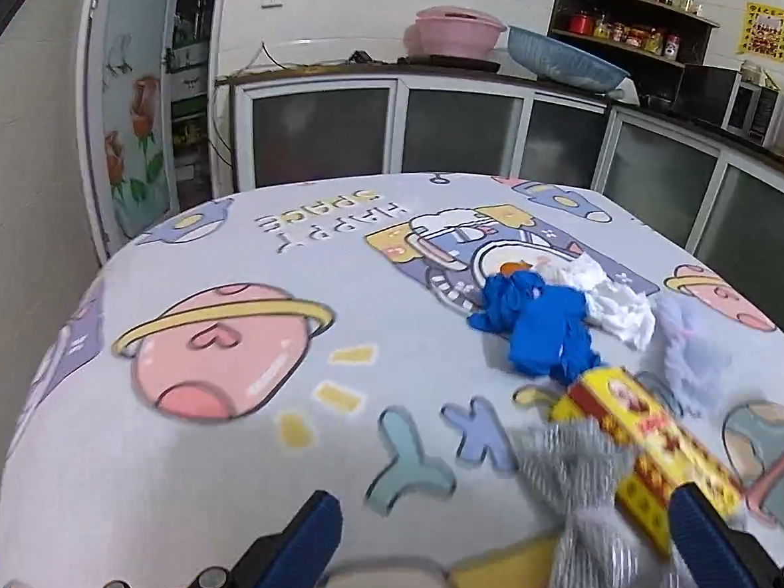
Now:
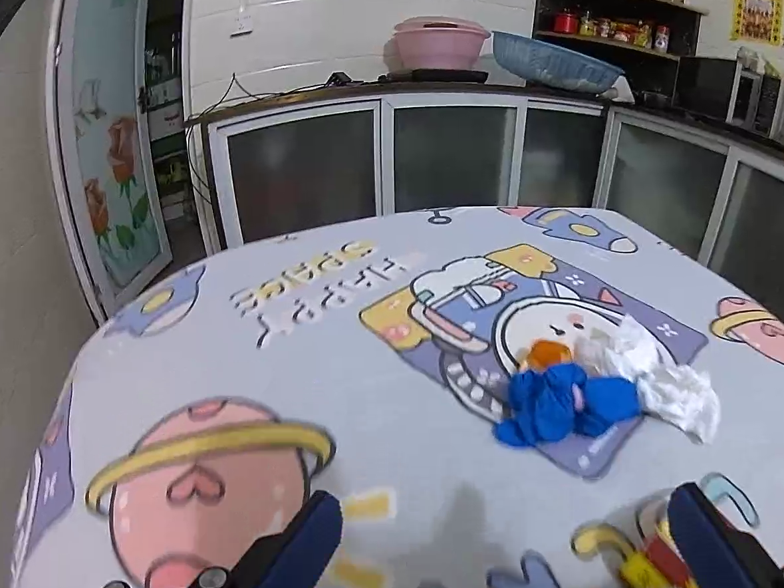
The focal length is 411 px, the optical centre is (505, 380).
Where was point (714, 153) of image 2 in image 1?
[706, 156]
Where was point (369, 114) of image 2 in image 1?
[385, 91]
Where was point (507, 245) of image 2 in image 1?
[494, 203]
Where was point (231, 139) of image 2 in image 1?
[255, 102]
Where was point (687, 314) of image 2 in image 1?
[645, 269]
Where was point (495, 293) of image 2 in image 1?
[479, 234]
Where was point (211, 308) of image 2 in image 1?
[237, 226]
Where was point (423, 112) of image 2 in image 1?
[436, 94]
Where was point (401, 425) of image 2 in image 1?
[389, 308]
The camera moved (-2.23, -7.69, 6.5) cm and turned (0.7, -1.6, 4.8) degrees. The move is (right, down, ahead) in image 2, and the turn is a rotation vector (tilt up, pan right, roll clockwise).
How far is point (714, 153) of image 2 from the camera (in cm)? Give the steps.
Same point in image 1: (706, 156)
Lens distortion: too large to triangulate
Depth ≈ 103.8 cm
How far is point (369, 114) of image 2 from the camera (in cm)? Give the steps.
Same point in image 1: (385, 91)
Lens distortion: too large to triangulate
Depth ≈ 93.1 cm
